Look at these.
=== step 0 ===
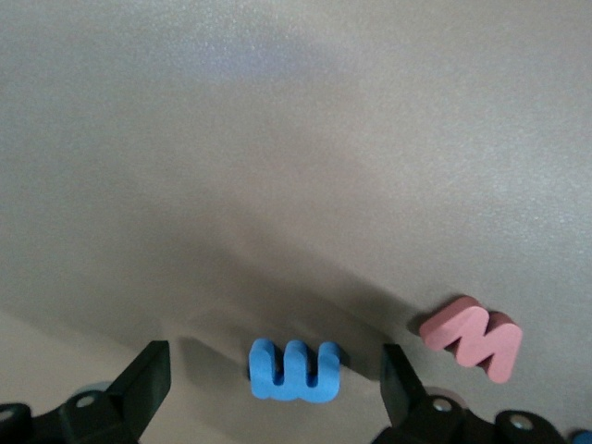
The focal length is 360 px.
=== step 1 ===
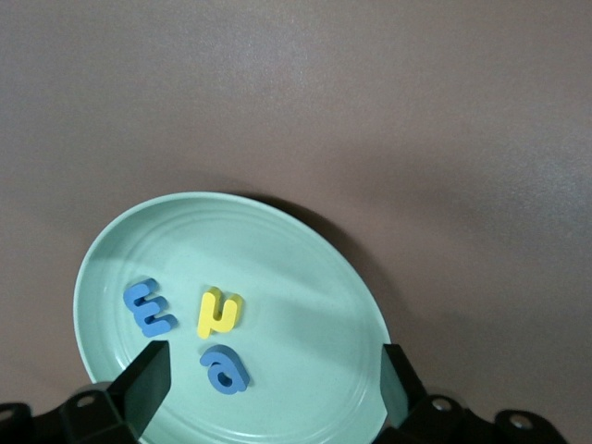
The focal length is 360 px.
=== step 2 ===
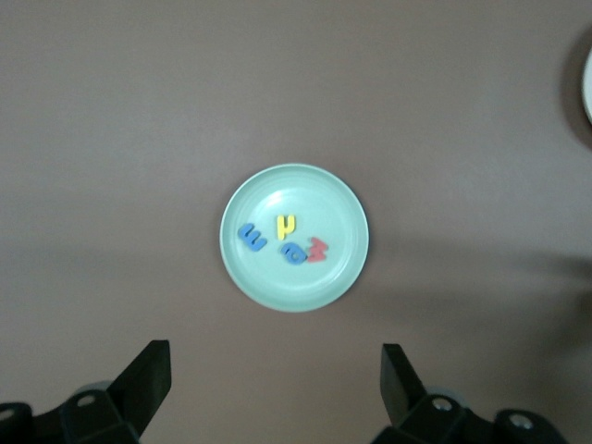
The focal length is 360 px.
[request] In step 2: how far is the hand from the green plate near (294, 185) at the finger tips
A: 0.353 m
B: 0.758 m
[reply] A
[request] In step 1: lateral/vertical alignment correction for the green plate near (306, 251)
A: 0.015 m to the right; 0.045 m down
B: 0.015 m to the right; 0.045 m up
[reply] B
